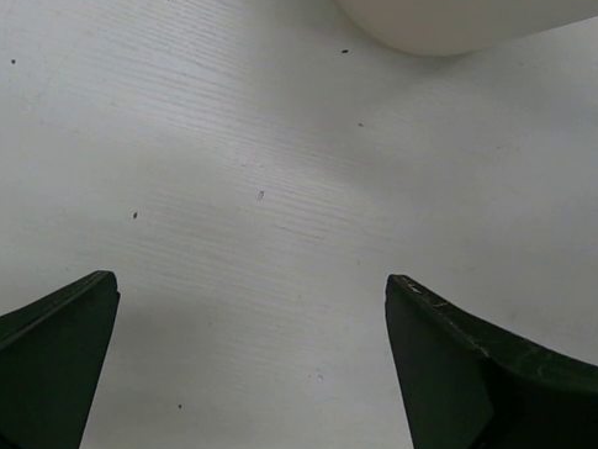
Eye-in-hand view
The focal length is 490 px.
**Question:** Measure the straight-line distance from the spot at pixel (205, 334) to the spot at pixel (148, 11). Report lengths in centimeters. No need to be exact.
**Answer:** 19 cm

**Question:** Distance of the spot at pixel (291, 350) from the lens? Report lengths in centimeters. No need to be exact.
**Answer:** 31 cm

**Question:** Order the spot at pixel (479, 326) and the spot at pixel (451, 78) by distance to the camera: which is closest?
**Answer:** The spot at pixel (479, 326)

